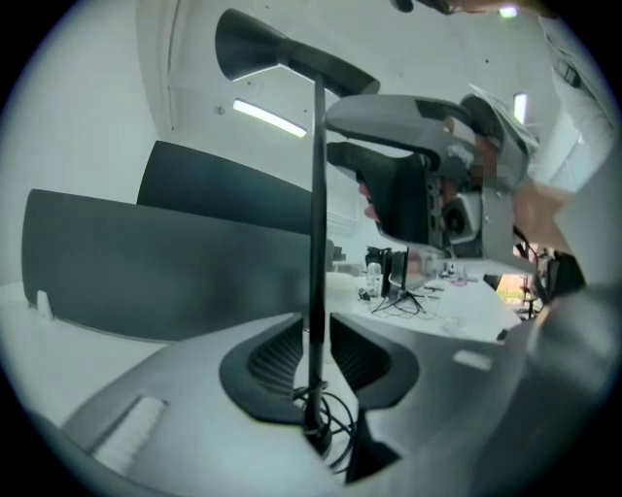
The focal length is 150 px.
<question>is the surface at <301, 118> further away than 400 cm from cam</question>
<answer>no</answer>
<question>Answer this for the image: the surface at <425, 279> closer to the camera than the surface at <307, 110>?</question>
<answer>yes</answer>
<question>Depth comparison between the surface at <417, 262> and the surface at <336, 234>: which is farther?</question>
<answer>It would be the surface at <336, 234>.</answer>
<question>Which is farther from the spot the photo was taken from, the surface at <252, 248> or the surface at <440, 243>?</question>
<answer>The surface at <252, 248> is more distant.</answer>
